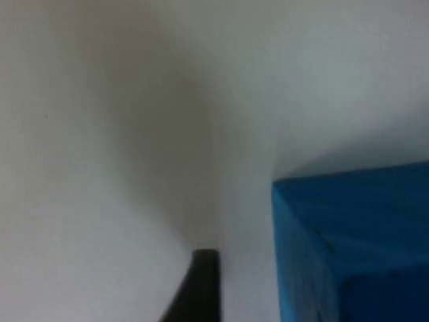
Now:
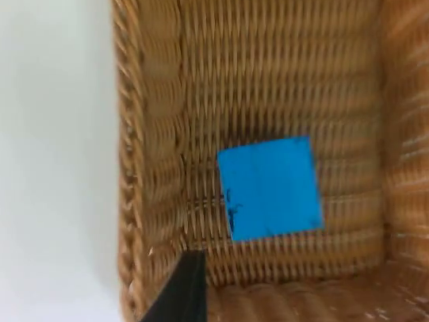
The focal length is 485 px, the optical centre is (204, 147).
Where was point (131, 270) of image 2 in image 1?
out of view
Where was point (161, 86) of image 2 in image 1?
out of view
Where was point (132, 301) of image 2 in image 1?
out of view
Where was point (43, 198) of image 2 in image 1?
out of view
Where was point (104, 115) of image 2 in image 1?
out of view
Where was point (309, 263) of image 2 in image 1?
out of view
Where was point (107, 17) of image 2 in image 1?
out of view
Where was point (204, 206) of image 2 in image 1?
out of view
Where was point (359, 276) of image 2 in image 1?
out of view
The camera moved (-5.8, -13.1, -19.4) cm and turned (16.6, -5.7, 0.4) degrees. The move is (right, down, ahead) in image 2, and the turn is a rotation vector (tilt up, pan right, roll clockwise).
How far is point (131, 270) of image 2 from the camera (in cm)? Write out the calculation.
Match in image 1: out of view, so can't triangulate
Depth ≈ 26.8 cm
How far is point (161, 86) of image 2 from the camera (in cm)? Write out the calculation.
Match in image 1: out of view, so can't triangulate
Depth ≈ 30.0 cm
